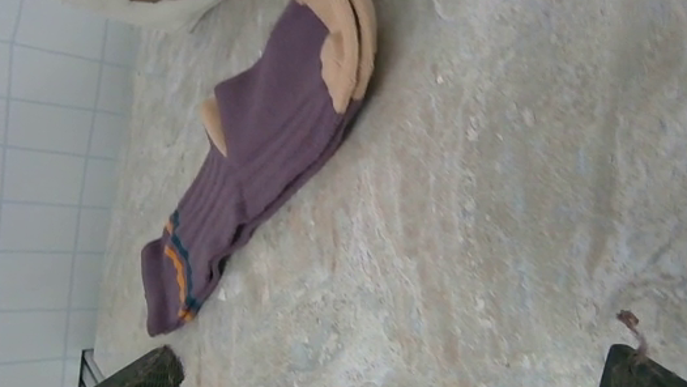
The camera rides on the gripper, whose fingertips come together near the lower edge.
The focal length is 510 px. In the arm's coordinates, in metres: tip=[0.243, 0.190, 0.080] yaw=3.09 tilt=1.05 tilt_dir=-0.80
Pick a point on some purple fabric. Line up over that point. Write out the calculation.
Purple fabric: pixel (284, 127)
Where the gripper would land: (599, 343)
Offset right in the picture ≈ -0.162 m
Offset up in the picture ≈ 0.097 m
Picture right, in the arm's axes = (cos(yaw), sin(yaw)) = (cos(3.09), sin(3.09)) = (-0.999, 0.052)
Picture up, in the arm's axes = (-sin(yaw), cos(yaw)) = (-0.052, -0.999)
Move = offset right · picture right + offset up · picture up = -0.162 · (-0.999, 0.052) + 0.097 · (-0.052, -0.999) = (0.157, -0.105) m
Target = tip + move = (0.243, 0.190) + (0.157, -0.105) = (0.400, 0.085) m
Length of the move = √(0.157² + (-0.105)²) = 0.189 m
Lined up before moving (within 0.02 m)? 0.189 ≥ 0.02, so no
